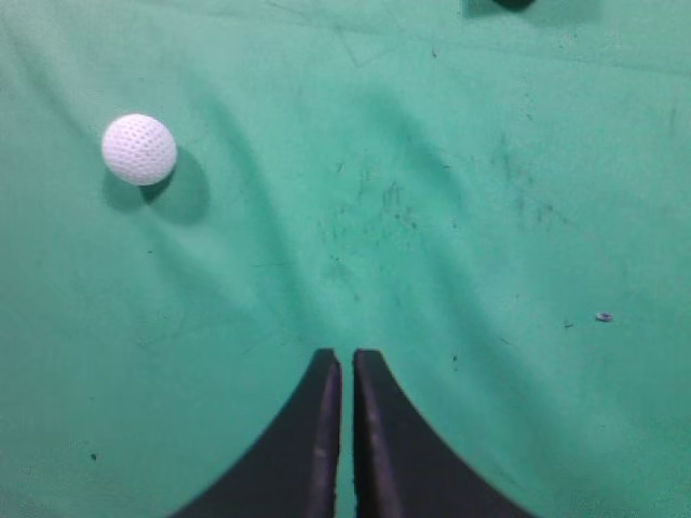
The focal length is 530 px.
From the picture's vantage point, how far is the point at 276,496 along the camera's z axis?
0.064 metres

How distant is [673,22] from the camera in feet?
0.990

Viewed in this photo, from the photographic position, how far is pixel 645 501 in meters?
0.265

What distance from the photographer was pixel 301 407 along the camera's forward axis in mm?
89

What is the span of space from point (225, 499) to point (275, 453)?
0.012 meters

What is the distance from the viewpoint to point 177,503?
30.2cm

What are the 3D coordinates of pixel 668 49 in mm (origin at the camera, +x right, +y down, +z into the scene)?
(180, -107, 299)

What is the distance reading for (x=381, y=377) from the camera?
3.96 inches

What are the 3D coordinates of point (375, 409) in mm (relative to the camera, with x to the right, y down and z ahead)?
(5, 28, 88)

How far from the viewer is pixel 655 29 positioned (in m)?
0.303

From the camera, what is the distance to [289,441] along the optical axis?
0.078 meters

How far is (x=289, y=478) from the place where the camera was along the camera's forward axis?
6.9 centimetres

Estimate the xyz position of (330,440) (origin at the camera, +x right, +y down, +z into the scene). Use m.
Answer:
(-0.003, 0.030, 0.080)
